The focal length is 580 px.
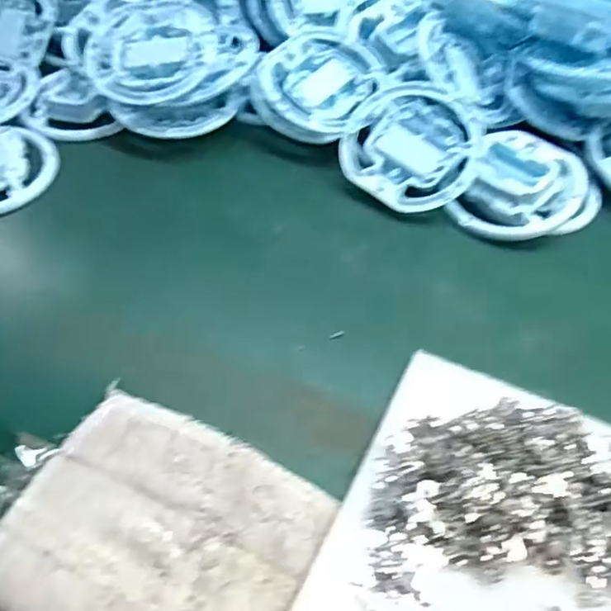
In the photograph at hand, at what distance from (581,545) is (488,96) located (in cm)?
37.3

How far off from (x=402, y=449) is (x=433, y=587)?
0.226 ft

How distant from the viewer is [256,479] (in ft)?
0.983

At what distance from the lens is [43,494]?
0.291 meters

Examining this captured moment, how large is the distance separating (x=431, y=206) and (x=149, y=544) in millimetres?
302

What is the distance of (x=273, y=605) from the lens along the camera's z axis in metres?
0.263

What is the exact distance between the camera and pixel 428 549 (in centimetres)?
27.5

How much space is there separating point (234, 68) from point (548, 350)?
1.066 feet

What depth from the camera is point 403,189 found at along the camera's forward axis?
447 mm

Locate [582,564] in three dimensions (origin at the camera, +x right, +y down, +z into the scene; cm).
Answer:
(13.3, 12.4, 27.7)

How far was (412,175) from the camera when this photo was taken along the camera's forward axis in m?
0.447

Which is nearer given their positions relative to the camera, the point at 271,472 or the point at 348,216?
the point at 271,472

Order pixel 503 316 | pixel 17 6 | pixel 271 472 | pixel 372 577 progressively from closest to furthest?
pixel 372 577, pixel 271 472, pixel 503 316, pixel 17 6

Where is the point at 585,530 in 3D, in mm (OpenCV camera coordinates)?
(137, 110, 283)

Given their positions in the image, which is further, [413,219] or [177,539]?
[413,219]

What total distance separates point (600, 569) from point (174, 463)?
216 millimetres

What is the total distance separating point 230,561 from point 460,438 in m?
0.130

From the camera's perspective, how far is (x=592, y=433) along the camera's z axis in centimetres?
31.9

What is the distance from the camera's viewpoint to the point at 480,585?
0.270 m

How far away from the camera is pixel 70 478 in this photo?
11.63 inches

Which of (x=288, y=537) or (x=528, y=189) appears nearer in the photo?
(x=288, y=537)

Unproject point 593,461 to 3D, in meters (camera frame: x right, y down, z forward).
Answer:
(0.152, 0.082, 0.306)

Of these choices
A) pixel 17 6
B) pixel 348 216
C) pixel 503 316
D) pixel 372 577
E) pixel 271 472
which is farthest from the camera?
pixel 17 6
